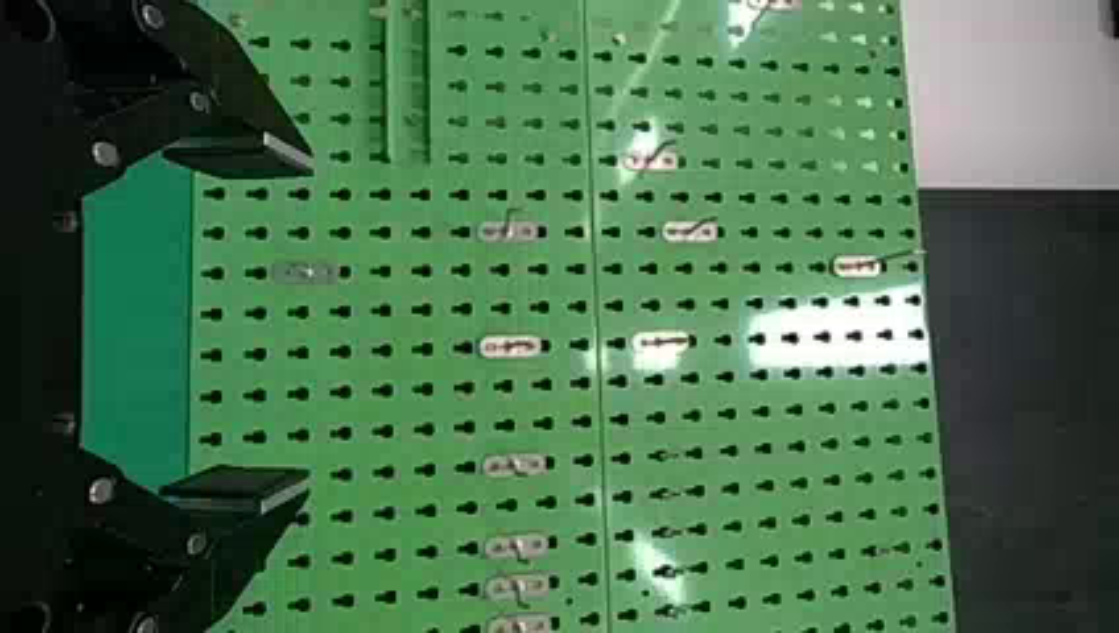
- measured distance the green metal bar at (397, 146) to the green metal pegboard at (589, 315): 0.369 m
